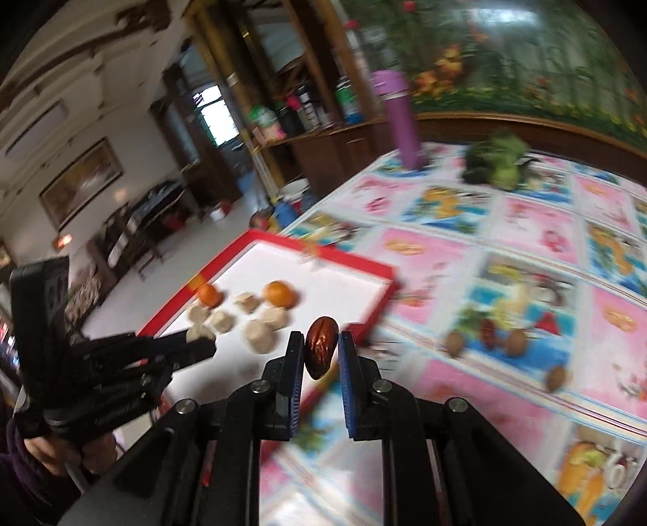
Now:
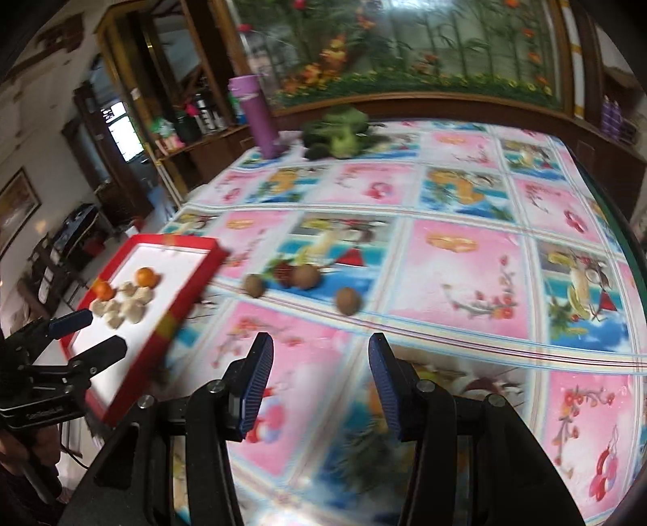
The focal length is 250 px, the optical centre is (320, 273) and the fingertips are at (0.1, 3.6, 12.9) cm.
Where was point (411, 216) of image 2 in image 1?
[588, 281]
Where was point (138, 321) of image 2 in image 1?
[267, 350]
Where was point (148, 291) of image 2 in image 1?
[282, 314]
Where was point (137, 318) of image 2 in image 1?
[265, 346]
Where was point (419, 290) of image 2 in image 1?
[602, 370]
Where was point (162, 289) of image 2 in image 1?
[301, 313]
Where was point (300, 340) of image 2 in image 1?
[509, 418]
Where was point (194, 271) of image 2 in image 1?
[374, 307]
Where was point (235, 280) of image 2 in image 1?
[421, 327]
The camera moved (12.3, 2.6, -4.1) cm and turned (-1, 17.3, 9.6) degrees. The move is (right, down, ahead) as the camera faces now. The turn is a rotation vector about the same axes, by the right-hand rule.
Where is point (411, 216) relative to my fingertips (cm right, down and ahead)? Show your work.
In image 1: (588, 281)
Lens distortion: too large to triangulate
Estimated depth ≈ 26.0 cm
Right of the camera ≈ 10.1 cm
Down from the camera ≈ -6.4 cm
Offset = (right, down, depth) - fingertips = (10.1, -6.4, 26.0) - (0.1, 3.6, 12.9) = (10.0, -10.0, 13.1) cm
If I closed now, would that point be between the fingertips? no
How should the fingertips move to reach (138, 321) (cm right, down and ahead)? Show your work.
In image 1: (267, 350)
Lens distortion: too large to triangulate
Estimated depth ≈ 24.9 cm
Right of the camera ≈ -22.8 cm
Down from the camera ≈ 5.9 cm
Offset = (right, down, depth) - fingertips = (-22.8, 5.9, 24.9) - (0.1, 3.6, 12.9) = (-22.9, 2.3, 12.0) cm
If I closed now, would that point be between the fingertips? no
